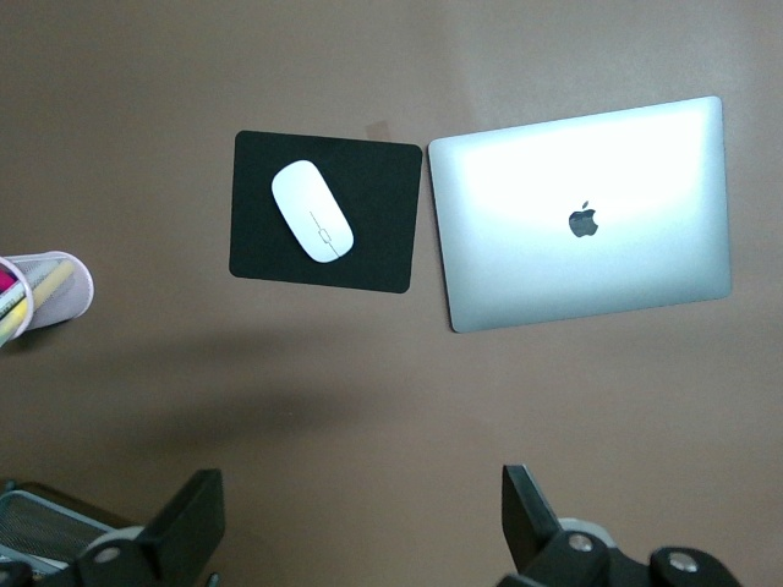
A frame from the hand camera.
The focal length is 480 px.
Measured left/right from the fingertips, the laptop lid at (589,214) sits 0.216 metres to the right.
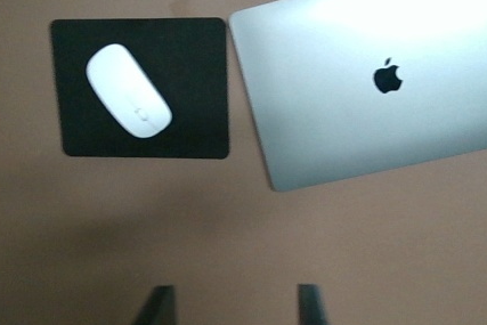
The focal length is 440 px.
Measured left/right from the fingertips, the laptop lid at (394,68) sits 0.150 metres to the right.
